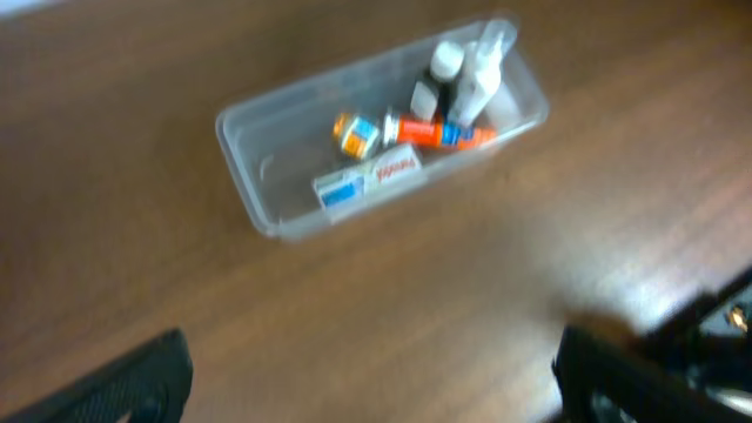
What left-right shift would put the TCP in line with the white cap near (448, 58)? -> 7.1 cm to the right.
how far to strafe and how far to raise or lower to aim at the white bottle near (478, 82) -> 10.8 cm to the right, 1.8 cm up.
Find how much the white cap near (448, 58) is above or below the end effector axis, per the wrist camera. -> 4.3 cm up.
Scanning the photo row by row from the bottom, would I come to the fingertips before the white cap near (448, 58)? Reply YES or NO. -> YES.
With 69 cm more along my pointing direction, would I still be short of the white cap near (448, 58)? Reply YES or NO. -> NO.
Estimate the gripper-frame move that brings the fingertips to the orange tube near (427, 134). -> 6.0 cm to the right, 4.5 cm down, 38.0 cm forward.
